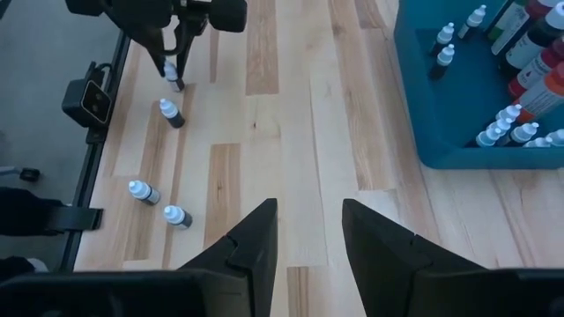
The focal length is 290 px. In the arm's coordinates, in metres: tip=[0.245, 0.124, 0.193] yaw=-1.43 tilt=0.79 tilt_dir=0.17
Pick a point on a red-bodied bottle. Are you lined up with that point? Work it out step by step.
Red-bodied bottle: at (547, 60)
Spot straight below the gripper: (300, 262)
Gap right in the picture ≈ 0.284 m
Gap up in the picture ≈ 0.209 m
Picture right, in the arm's axes = (cos(yaw), sin(yaw)) = (cos(-1.43), sin(-1.43)) = (0.140, -0.990)
Picture up, in the arm's axes = (-sin(yaw), cos(yaw)) = (0.990, 0.140)
Move = gap right × picture right + gap up × picture up = 0.284 × (0.140, -0.990) + 0.209 × (0.990, 0.140) = (0.247, -0.252) m
New position = tip + move = (0.245, 0.124) + (0.247, -0.252) = (0.492, -0.128) m
Length of the move = √(0.247² + (-0.252)²) = 0.353 m
Lined up (within 0.02 m)? 0.353 ≥ 0.02, so no
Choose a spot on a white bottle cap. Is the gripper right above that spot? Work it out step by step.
White bottle cap: at (174, 215)
Spot straight below the gripper: (300, 262)
Gap right in the picture ≈ -0.127 m
Gap up in the picture ≈ 0.043 m
Picture right, in the arm's axes = (cos(yaw), sin(yaw)) = (cos(-1.43), sin(-1.43)) = (0.140, -0.990)
Picture up, in the arm's axes = (-sin(yaw), cos(yaw)) = (0.990, 0.140)
Move = gap right × picture right + gap up × picture up = -0.127 × (0.140, -0.990) + 0.043 × (0.990, 0.140) = (0.025, 0.132) m
New position = tip + move = (0.245, 0.124) + (0.025, 0.132) = (0.270, 0.256) m
Length of the move = √(0.025² + 0.132²) = 0.134 m
Lined up (within 0.02 m)? 0.134 ≥ 0.02, so no
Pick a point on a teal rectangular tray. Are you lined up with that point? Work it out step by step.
Teal rectangular tray: at (455, 104)
Spot straight below the gripper: (300, 262)
Gap right in the picture ≈ 0.211 m
Gap up in the picture ≈ 0.198 m
Picture right, in the arm's axes = (cos(yaw), sin(yaw)) = (cos(-1.43), sin(-1.43)) = (0.140, -0.990)
Picture up, in the arm's axes = (-sin(yaw), cos(yaw)) = (0.990, 0.140)
Move = gap right × picture right + gap up × picture up = 0.211 × (0.140, -0.990) + 0.198 × (0.990, 0.140) = (0.226, -0.181) m
New position = tip + move = (0.245, 0.124) + (0.226, -0.181) = (0.471, -0.057) m
Length of the move = √(0.226² + (-0.181)²) = 0.290 m
Lined up (within 0.02 m)? 0.290 ≥ 0.02, so no
